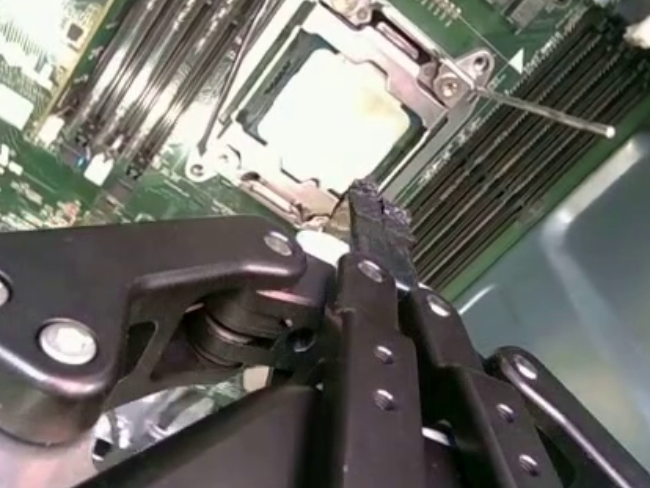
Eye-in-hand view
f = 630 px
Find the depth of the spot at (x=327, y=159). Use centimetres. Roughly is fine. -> Roughly 23 cm
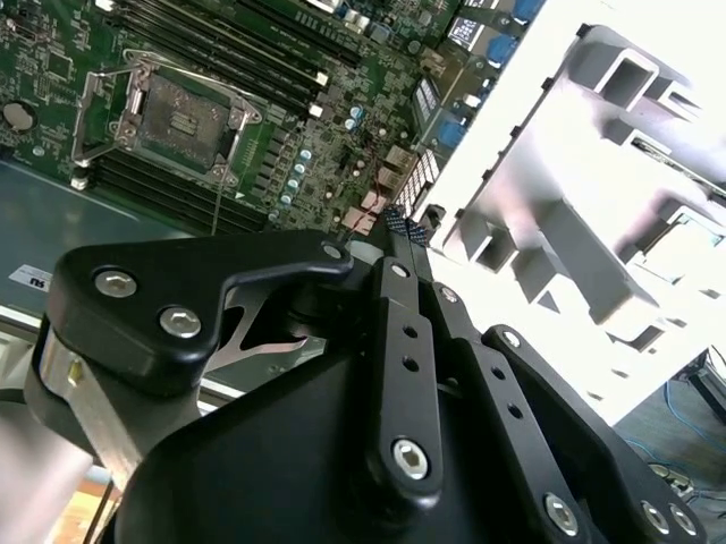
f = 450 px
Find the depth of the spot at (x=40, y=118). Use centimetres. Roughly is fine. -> Roughly 34 cm
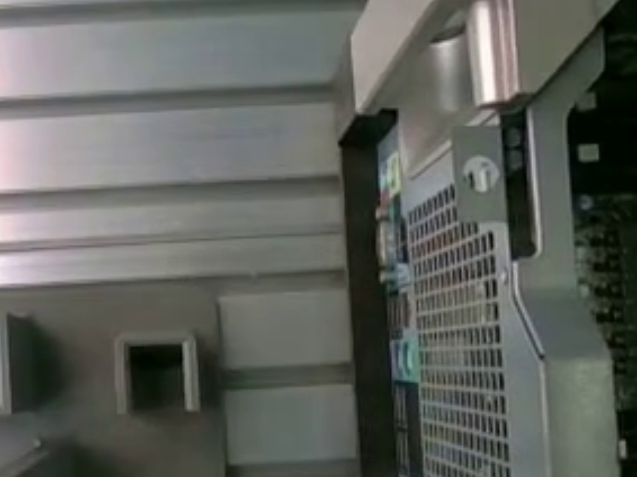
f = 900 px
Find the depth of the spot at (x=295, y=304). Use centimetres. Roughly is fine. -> Roughly 38 cm
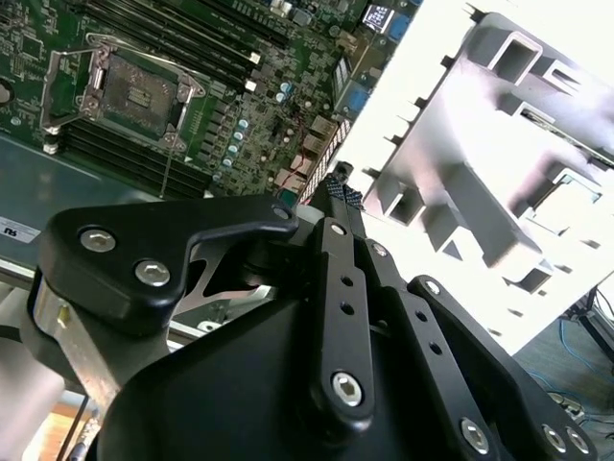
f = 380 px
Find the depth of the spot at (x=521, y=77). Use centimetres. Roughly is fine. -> Roughly 29 cm
